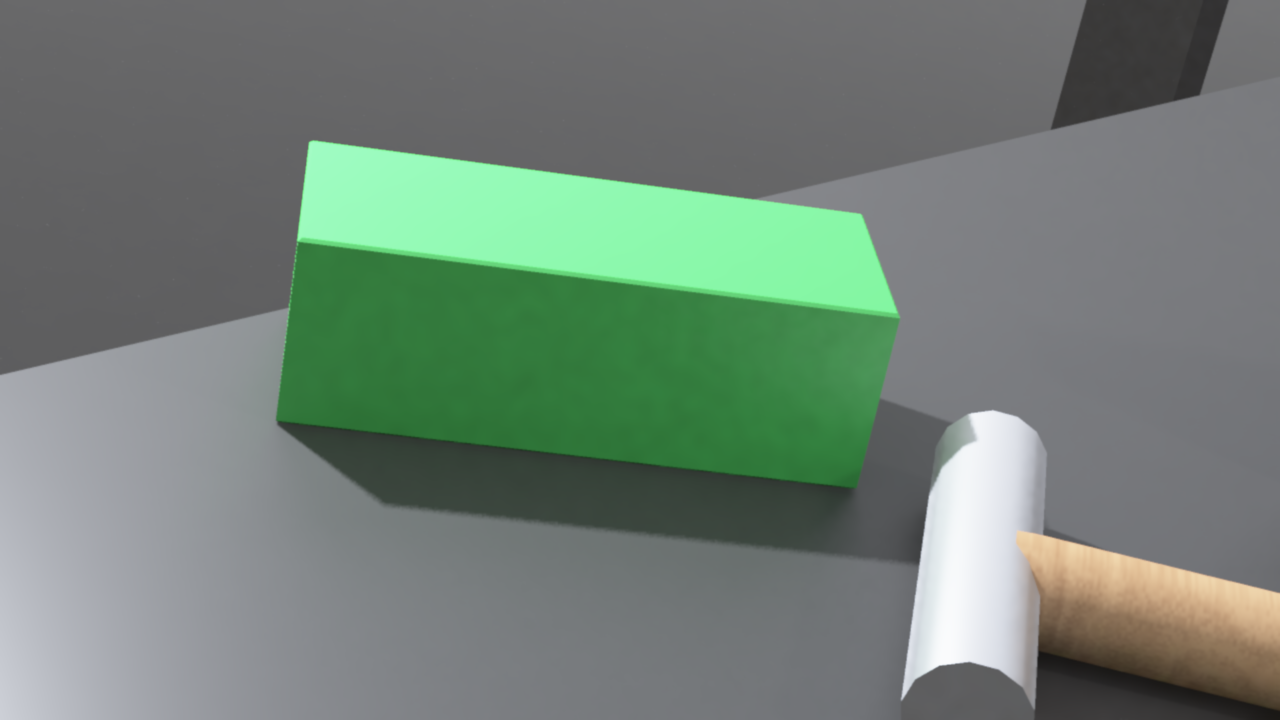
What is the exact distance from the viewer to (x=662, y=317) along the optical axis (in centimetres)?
55.1

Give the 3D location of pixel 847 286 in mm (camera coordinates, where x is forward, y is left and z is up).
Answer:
(564, -49, 17)

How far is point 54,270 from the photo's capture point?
2.156 metres

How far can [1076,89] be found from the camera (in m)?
2.419

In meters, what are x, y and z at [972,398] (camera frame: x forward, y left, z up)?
(0.632, -0.088, -0.010)

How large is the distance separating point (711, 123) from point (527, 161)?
0.934 ft

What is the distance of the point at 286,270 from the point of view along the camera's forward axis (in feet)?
7.341

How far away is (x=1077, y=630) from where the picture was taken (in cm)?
51.4

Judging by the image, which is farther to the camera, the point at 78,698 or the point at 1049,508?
the point at 1049,508

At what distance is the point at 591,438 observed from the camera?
56.5 cm

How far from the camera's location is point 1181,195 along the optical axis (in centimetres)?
79.0

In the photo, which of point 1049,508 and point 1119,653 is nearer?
point 1119,653

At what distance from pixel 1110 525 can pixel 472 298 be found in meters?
0.167

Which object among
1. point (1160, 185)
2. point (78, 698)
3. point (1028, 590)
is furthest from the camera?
point (1160, 185)

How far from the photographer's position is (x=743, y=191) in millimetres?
2596

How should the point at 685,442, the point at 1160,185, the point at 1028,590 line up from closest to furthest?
the point at 1028,590, the point at 685,442, the point at 1160,185

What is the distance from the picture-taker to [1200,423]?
0.643 metres

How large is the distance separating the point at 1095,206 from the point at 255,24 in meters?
2.119

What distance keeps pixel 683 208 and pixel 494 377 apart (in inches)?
2.69

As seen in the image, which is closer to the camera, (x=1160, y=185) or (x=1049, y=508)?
(x=1049, y=508)

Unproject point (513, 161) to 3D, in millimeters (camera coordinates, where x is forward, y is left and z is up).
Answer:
(2556, 135, 212)

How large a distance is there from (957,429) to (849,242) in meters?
0.055

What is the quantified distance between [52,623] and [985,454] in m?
0.212
